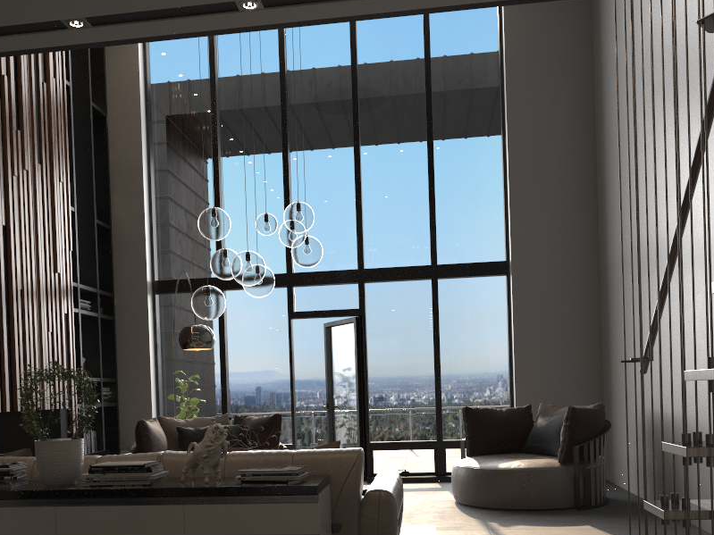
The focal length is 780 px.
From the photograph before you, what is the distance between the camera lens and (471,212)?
9457 mm

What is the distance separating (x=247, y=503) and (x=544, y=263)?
6495 millimetres

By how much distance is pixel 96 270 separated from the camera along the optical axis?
9000 millimetres

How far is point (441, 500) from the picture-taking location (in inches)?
287

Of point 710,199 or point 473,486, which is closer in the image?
point 710,199

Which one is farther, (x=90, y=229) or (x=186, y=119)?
(x=186, y=119)

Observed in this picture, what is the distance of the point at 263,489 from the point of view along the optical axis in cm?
312

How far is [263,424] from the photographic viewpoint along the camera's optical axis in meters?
7.43

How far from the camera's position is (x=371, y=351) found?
932 centimetres

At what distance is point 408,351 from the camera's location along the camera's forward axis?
9279mm

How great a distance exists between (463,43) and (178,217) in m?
3.94

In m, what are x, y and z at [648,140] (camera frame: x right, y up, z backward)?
(2.47, 1.05, -7.08)

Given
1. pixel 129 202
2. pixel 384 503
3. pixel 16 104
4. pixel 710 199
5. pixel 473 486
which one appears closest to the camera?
pixel 384 503

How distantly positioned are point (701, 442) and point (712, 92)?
1.04m

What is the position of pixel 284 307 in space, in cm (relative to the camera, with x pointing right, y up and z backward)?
(-87, -48, -949)

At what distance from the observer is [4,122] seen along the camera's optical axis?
6972mm

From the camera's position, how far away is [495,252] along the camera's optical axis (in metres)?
9.36

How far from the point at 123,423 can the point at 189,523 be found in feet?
21.2

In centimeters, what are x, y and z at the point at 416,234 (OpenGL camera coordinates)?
(70, 37, -948)

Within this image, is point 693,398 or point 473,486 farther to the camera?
point 473,486

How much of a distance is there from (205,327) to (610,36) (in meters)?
5.07

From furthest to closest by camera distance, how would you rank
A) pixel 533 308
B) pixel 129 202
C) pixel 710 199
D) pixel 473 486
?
pixel 129 202 → pixel 533 308 → pixel 473 486 → pixel 710 199

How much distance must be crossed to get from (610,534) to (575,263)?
13.5 ft
